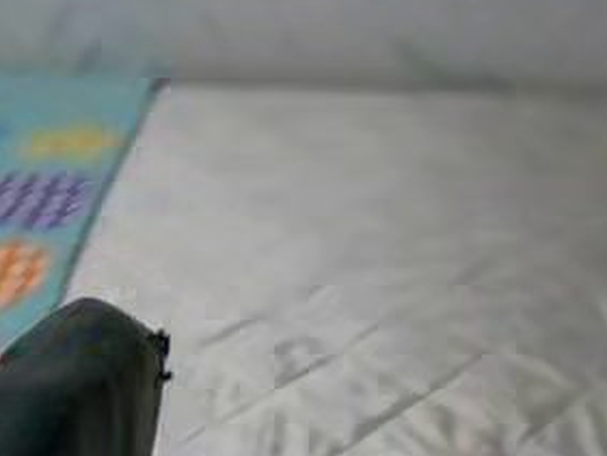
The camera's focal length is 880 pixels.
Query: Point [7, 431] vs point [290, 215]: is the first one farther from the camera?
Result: No
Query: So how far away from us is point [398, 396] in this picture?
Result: 71.2 centimetres
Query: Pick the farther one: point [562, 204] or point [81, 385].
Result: Point [562, 204]
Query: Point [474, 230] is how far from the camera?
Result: 97.0 centimetres
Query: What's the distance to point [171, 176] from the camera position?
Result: 108.4 centimetres
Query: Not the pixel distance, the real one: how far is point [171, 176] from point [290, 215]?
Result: 17.1 centimetres
